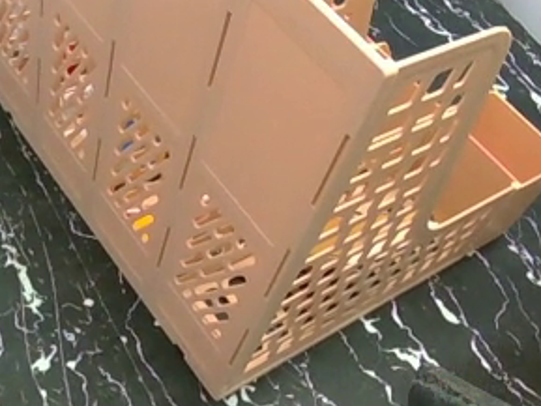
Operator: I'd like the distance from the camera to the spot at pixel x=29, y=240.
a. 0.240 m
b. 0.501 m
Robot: b
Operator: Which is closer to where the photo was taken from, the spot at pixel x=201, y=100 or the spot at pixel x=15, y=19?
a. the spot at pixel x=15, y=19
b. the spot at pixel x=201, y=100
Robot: b
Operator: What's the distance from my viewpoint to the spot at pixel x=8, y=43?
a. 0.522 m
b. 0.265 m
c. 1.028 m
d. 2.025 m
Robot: a
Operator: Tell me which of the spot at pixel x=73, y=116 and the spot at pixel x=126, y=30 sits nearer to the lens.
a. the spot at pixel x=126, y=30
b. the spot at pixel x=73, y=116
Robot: a
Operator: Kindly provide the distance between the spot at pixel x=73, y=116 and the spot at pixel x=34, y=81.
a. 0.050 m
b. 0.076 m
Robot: a
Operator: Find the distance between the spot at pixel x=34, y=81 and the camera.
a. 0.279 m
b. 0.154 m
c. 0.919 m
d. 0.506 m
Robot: d
